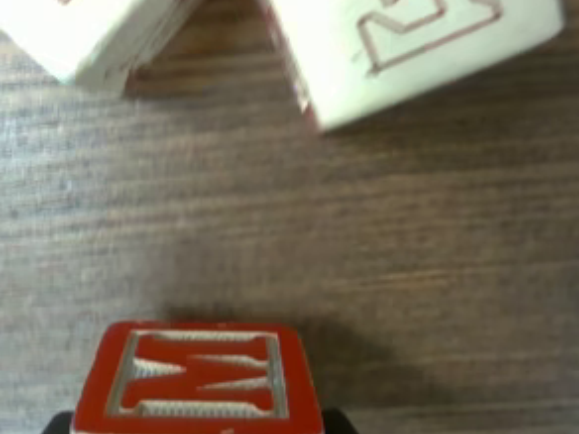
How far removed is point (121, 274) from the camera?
0.365 ft

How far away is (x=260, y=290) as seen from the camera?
0.112 meters

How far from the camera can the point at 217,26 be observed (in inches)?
4.19

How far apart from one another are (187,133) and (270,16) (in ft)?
0.096

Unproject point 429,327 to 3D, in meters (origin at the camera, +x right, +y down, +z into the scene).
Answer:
(0.023, 0.019, 0.113)

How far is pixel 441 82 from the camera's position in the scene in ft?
0.258

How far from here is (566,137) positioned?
10.9 cm

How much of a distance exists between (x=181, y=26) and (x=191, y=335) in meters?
0.050

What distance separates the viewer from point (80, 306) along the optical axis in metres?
0.112

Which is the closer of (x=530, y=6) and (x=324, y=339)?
(x=530, y=6)

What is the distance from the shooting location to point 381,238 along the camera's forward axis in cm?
11.1

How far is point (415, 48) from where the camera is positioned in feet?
0.255

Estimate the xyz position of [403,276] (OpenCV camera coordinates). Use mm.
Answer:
(19, 10, 112)

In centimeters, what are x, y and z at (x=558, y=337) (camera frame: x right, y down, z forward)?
(4.4, 2.0, 11.4)

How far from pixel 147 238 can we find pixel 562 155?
70mm

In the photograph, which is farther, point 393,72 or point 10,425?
point 10,425

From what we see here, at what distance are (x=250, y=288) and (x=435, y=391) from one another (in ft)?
0.119

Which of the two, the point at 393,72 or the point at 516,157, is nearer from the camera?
the point at 393,72

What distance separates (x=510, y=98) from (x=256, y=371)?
60 mm

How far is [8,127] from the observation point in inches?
4.25

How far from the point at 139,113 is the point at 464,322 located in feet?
0.215
